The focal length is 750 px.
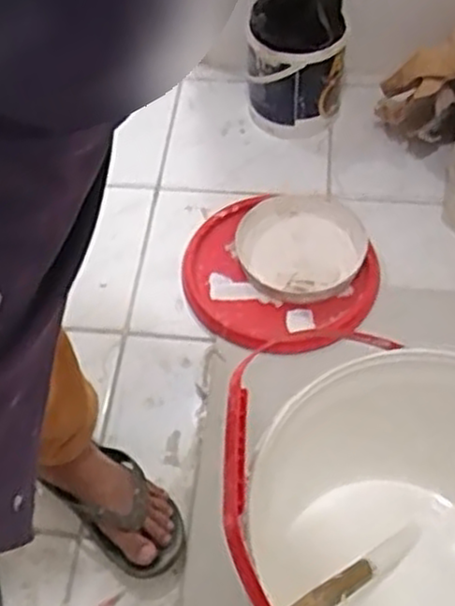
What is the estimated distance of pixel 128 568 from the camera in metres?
0.953

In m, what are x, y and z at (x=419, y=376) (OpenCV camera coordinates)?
(0.193, 0.073, 0.761)

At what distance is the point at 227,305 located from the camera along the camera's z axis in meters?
1.197

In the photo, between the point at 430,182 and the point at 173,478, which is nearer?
the point at 173,478

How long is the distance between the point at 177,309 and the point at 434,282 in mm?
446

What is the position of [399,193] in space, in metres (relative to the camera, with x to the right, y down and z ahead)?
(0.337, -0.215, 1.456)

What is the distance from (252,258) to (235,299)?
0.258 feet

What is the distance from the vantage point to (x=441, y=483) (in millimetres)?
829

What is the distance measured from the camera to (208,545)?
96.6 cm

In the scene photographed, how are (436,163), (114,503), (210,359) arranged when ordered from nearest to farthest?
(114,503)
(210,359)
(436,163)

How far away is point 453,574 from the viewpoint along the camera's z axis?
2.961 feet

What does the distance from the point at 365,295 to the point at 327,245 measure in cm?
12.6

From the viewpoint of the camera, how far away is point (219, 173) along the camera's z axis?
4.656ft

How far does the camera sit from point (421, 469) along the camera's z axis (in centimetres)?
83.8

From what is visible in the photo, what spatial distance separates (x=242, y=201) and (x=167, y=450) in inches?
18.81

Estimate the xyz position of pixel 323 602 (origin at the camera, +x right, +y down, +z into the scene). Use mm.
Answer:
(75, 233, 605)

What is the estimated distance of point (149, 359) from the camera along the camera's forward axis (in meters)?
1.178

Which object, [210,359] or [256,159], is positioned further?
[256,159]

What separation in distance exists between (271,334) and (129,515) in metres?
0.344

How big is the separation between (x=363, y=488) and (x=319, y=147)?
672 mm

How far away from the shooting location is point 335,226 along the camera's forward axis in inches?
50.36

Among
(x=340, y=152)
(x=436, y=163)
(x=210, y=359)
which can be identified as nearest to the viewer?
(x=210, y=359)

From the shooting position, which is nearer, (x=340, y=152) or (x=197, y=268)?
(x=197, y=268)
